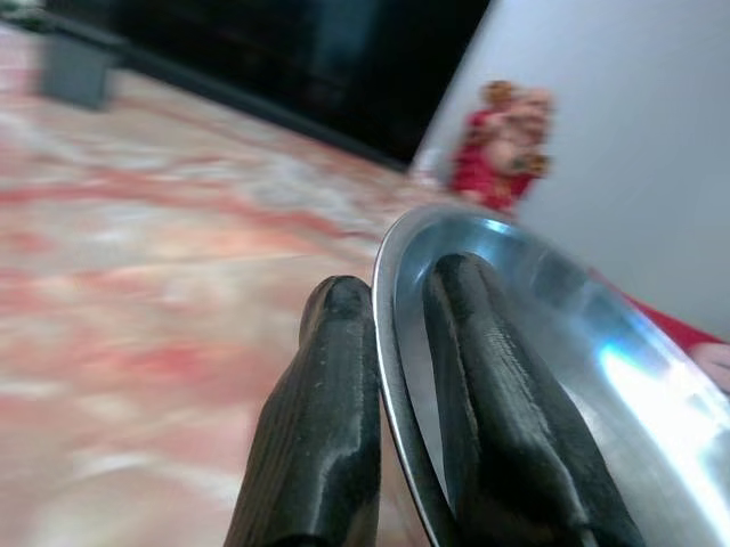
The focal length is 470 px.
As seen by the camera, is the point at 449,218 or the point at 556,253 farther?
the point at 556,253

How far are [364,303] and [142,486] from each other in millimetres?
166

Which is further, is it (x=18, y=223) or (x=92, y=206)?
(x=92, y=206)

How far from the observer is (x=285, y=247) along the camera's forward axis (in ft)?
1.40

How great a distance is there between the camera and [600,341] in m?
0.20

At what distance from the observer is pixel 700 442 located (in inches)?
6.76

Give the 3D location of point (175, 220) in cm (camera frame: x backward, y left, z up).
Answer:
(-38.5, 15.9, 4.3)

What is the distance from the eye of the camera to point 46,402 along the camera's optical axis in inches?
8.11

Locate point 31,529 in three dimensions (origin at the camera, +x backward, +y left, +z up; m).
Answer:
(-0.165, 0.119, -0.092)

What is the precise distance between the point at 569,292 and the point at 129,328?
23.4 cm

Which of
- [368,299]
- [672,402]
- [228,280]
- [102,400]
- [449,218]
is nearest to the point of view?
[368,299]

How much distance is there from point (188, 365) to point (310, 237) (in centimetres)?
23.3

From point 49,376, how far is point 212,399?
0.08m

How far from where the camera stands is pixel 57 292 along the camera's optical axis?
10.41 inches

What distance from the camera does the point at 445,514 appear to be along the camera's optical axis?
6.3 cm

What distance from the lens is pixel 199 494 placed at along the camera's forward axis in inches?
7.88

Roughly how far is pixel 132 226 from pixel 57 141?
144 millimetres

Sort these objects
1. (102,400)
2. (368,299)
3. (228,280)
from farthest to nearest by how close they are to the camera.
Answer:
(228,280) > (102,400) > (368,299)

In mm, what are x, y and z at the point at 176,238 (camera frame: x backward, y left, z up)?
(-362, 149, 26)

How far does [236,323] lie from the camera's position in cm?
30.8

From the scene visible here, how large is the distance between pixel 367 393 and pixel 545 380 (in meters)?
0.03

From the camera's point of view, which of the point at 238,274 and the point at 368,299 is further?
the point at 238,274

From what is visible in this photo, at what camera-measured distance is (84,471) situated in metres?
0.19
